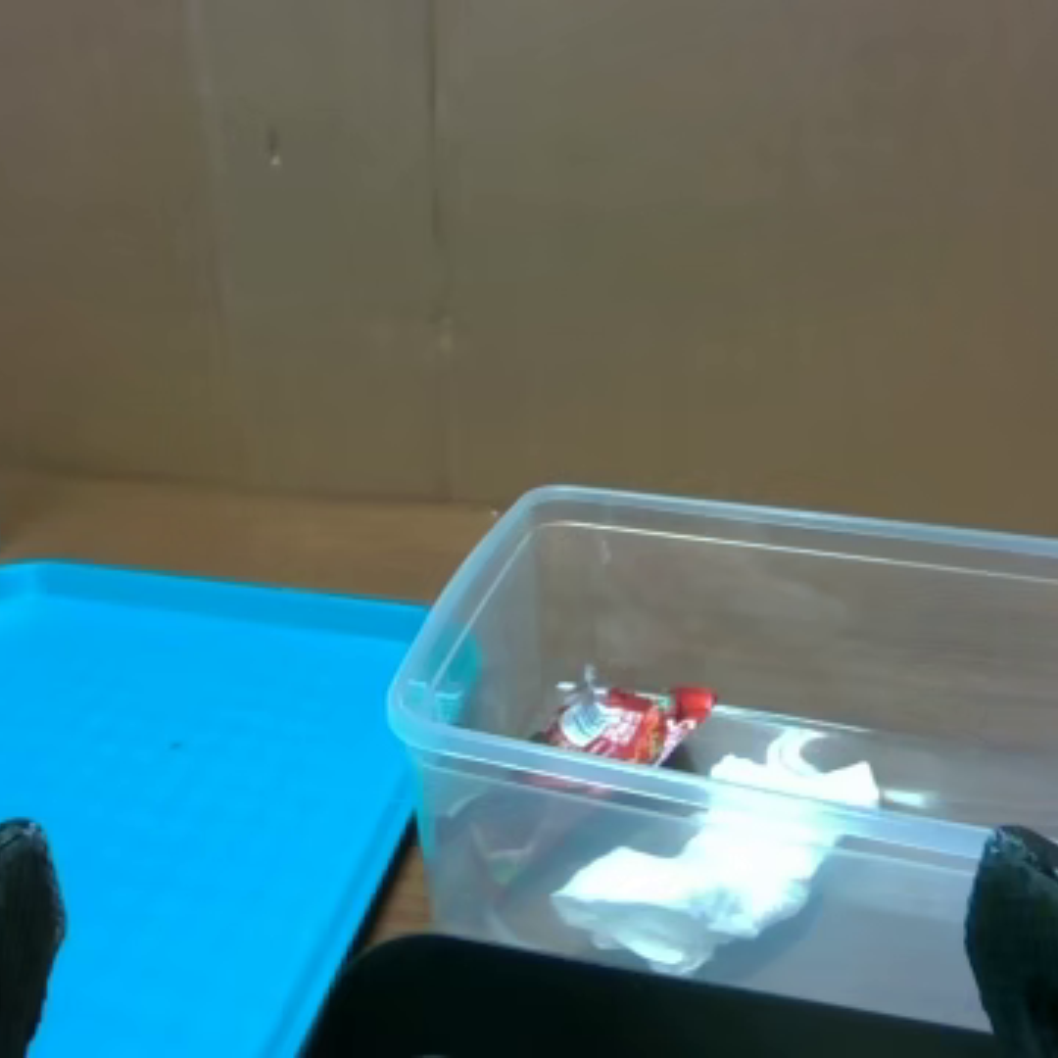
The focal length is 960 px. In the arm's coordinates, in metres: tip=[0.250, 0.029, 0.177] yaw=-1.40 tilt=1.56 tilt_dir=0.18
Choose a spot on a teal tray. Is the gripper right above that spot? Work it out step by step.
Teal tray: pixel (22, 739)
Where the gripper would land: below the image
Gap right in the image ≈ -0.211 m
Gap up in the image ≈ 0.259 m
Image right, in the arm's axes = (cos(yaw), sin(yaw)) = (cos(-1.40), sin(-1.40)) = (0.170, -0.985)
Image up, in the arm's axes = (-sin(yaw), cos(yaw)) = (0.985, 0.170)
Move = gap right * image right + gap up * image up = -0.211 * (0.170, -0.985) + 0.259 * (0.985, 0.170) = (0.219, 0.252) m
Goal = tip + move = (0.250, 0.029) + (0.219, 0.252) = (0.469, 0.281) m
Length of the move = sqrt(0.219^2 + 0.252^2) = 0.334 m
Lined up (within 0.02 m)? 0.334 >= 0.02, so no
